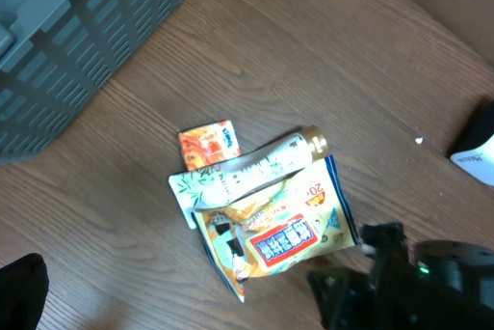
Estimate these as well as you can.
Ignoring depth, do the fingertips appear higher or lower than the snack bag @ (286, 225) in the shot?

Lower

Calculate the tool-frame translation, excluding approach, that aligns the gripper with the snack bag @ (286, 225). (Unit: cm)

Right: 10.6 cm, down: 18.8 cm

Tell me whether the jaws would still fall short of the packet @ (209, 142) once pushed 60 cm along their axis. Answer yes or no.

No

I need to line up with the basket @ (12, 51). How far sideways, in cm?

Left: 12.1 cm

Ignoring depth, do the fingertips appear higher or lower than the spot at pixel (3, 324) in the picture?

Higher

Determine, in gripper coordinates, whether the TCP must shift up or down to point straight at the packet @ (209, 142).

Down

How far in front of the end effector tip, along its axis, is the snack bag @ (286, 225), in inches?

10.6 in

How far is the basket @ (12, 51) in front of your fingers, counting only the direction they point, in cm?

13.2 cm

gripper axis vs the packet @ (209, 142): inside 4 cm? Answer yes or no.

No

